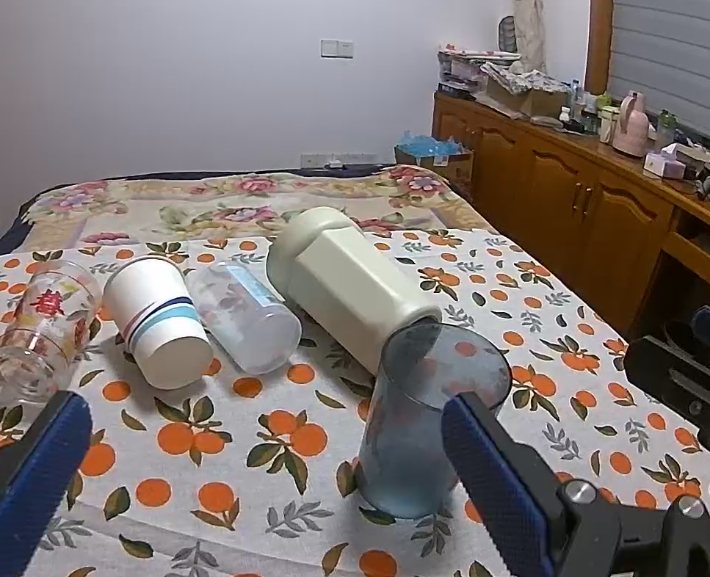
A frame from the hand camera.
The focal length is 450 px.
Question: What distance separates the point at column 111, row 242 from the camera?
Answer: 0.97 m

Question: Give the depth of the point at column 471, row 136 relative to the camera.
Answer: 2.15 m

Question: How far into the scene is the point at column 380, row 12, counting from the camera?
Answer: 2.05 m

